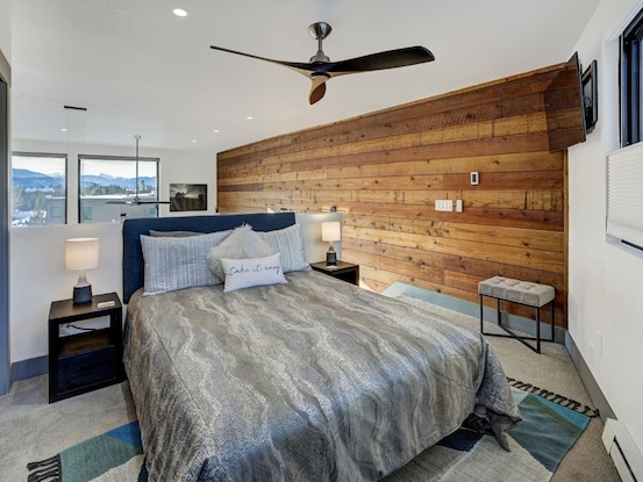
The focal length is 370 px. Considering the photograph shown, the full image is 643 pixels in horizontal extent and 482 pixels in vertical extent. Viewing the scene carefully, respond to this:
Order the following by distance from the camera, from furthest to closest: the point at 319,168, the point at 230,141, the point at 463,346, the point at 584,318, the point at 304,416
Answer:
the point at 230,141
the point at 319,168
the point at 584,318
the point at 463,346
the point at 304,416

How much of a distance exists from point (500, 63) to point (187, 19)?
256 centimetres

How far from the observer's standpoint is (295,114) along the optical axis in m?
5.06

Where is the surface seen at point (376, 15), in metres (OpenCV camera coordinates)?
(0.35, -1.46, 2.37)

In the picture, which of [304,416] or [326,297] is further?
[326,297]

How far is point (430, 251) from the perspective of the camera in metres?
4.36

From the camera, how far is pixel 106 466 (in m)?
1.80

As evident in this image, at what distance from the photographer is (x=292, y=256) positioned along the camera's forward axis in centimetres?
347

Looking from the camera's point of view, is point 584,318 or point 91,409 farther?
point 584,318

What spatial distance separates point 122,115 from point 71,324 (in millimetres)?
3521

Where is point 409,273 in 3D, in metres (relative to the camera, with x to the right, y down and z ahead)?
(1.11, 0.41, 4.62)

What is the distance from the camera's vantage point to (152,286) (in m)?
2.73

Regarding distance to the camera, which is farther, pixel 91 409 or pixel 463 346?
pixel 91 409

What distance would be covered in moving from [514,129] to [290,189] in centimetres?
393

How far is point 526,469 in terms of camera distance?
5.91 ft

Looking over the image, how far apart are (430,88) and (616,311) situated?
275 cm

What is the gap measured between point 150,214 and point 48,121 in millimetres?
3275

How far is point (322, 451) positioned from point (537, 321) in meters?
2.58

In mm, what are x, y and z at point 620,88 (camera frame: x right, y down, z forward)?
(1733, -884, 2121)

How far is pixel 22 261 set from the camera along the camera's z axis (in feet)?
8.61

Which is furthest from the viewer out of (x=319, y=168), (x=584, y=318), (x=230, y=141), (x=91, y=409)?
(x=230, y=141)

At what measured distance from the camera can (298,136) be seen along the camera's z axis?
635 centimetres

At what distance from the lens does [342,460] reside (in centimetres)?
134
